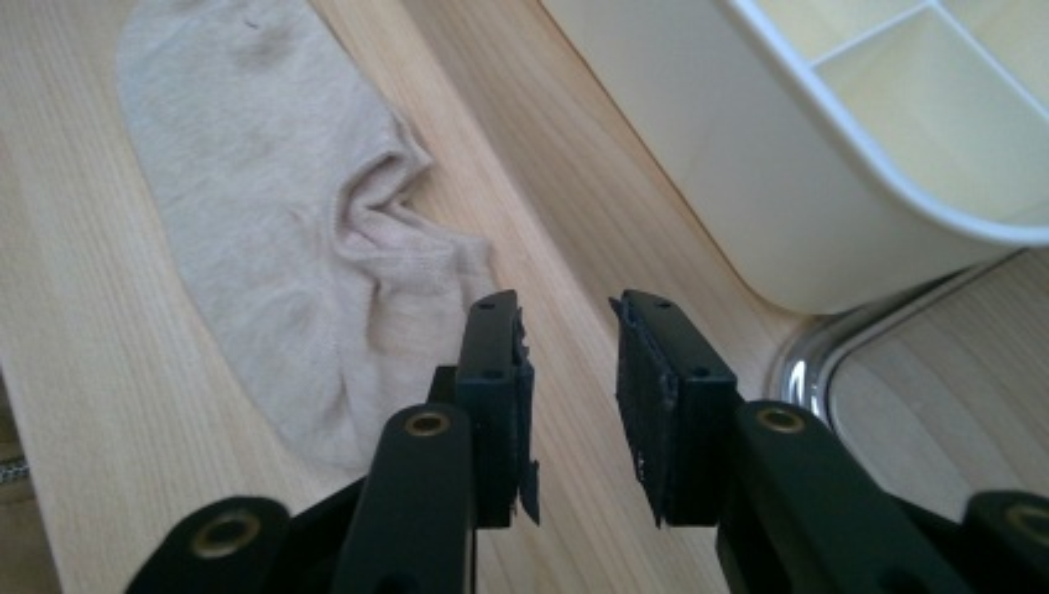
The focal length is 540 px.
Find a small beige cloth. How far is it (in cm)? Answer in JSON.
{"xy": [332, 285], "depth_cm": 17.0}
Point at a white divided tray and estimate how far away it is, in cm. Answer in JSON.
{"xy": [839, 117], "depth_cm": 9.5}
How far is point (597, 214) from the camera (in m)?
0.175
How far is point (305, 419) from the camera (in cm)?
15.9
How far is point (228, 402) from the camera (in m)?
0.161
